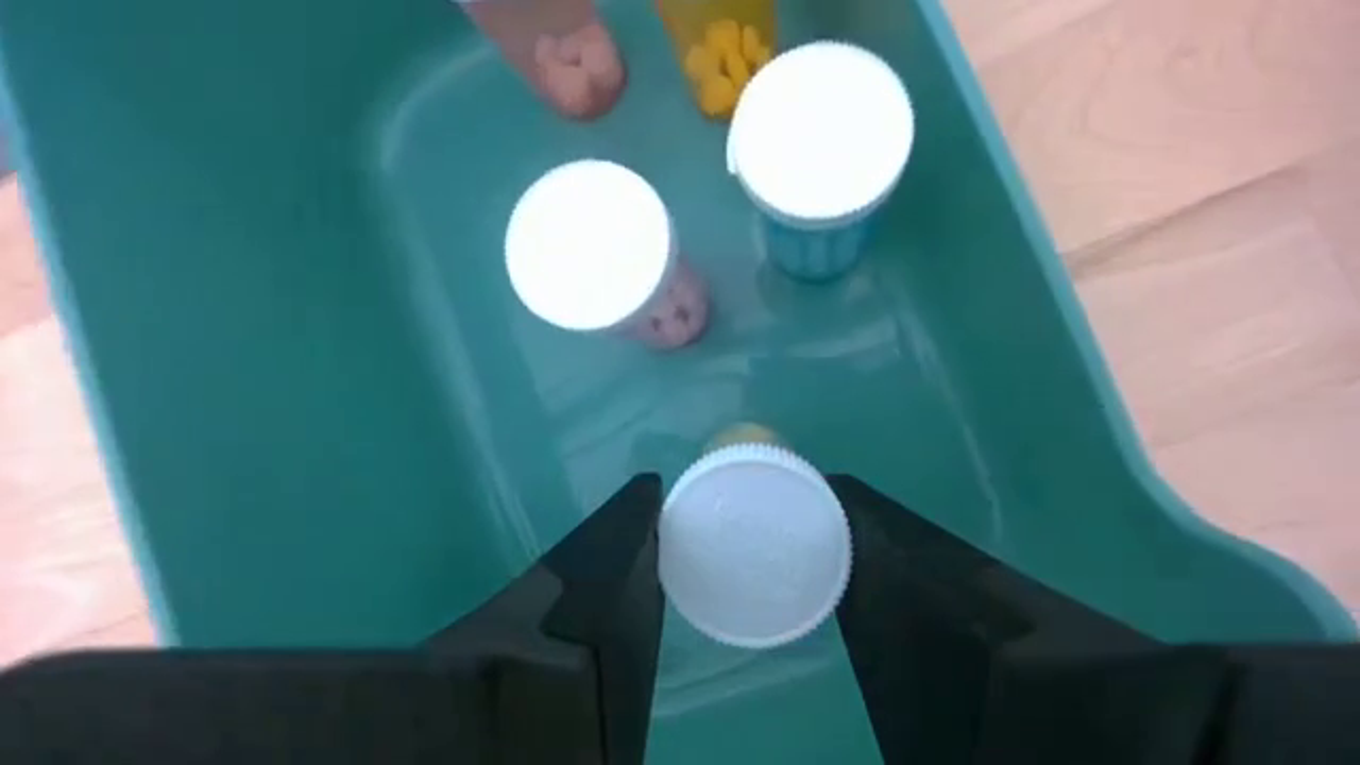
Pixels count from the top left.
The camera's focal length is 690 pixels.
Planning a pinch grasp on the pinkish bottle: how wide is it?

0.025 m

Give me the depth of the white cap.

0.091 m

